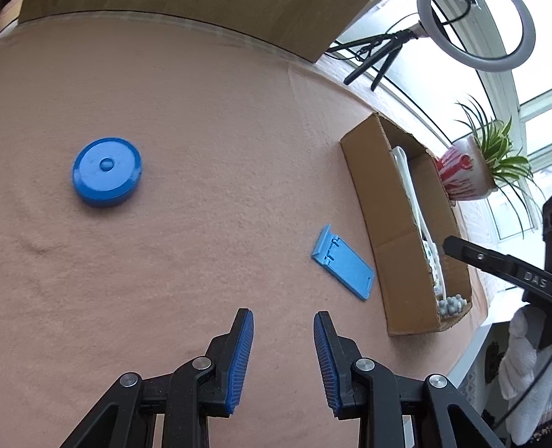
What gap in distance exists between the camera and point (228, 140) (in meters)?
0.22

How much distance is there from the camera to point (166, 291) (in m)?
0.14

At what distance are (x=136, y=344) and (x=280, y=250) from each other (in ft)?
0.44

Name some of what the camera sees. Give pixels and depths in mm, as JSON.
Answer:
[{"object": "blue round disc", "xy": [106, 171], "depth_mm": 135}, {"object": "blue stand", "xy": [343, 267], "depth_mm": 233}]

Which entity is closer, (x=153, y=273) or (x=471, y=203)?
(x=153, y=273)

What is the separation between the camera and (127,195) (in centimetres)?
14.6

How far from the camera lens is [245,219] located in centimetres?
19.9

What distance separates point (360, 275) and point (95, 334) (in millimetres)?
240

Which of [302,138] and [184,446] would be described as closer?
[184,446]

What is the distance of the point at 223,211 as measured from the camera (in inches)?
7.49

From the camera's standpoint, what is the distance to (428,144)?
0.69 m

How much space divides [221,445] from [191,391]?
0.385 ft

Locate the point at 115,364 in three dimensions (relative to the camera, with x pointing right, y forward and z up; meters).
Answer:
(-0.099, 0.108, -0.081)

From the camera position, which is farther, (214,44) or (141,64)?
(214,44)

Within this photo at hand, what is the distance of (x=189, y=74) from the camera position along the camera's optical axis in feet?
0.74

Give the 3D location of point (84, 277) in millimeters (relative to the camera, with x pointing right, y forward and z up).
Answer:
(-120, 118, -29)

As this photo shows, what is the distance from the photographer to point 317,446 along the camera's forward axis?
0.498 ft

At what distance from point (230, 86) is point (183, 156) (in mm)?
122
